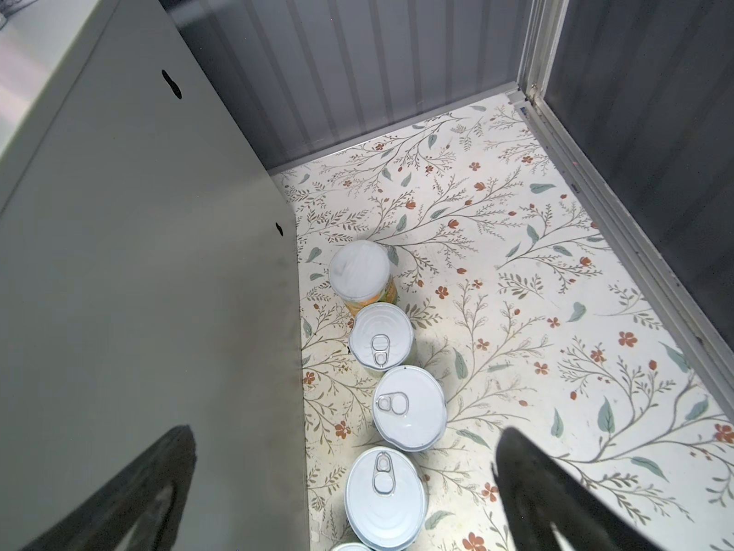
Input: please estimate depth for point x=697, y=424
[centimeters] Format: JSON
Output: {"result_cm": 31.8}
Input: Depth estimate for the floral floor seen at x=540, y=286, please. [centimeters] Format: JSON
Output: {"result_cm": 40.4}
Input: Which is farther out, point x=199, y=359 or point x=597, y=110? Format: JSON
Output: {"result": "point x=597, y=110"}
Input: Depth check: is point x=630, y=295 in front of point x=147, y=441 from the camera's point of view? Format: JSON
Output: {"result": false}
